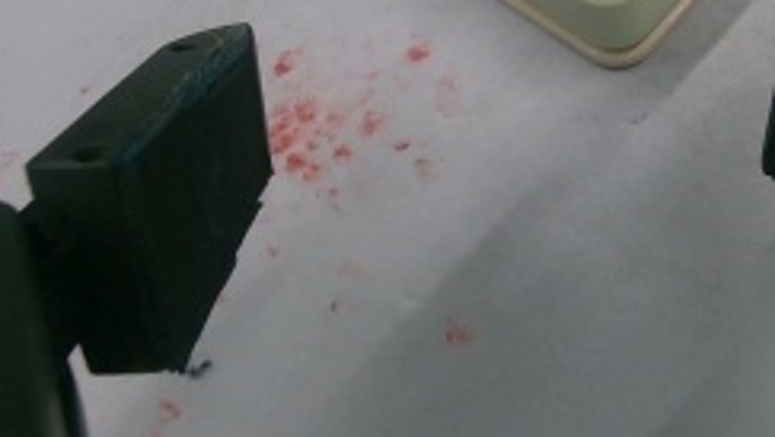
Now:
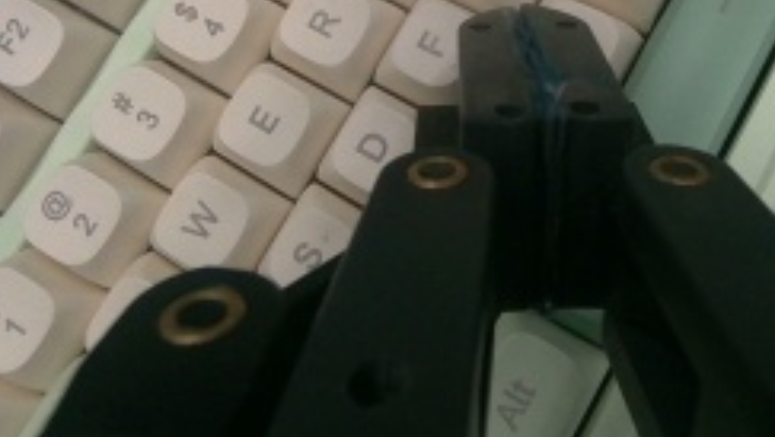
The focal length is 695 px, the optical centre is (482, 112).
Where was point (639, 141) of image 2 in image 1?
on the gripper
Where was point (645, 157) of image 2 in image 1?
on the gripper
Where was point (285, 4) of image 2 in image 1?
out of view
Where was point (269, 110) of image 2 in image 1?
out of view
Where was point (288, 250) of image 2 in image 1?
out of view
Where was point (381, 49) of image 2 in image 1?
out of view
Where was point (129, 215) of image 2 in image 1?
out of view
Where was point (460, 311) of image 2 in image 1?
on the gripper
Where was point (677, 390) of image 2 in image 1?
on the gripper
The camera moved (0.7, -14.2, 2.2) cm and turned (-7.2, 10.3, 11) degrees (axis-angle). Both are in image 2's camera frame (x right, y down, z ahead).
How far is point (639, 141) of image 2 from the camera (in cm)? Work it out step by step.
In image 1: it moves with the camera, so can't triangulate
Depth by eye ≈ 8.5 cm
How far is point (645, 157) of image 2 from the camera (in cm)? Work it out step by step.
In image 1: it moves with the camera, so can't triangulate
Depth by eye ≈ 7.9 cm
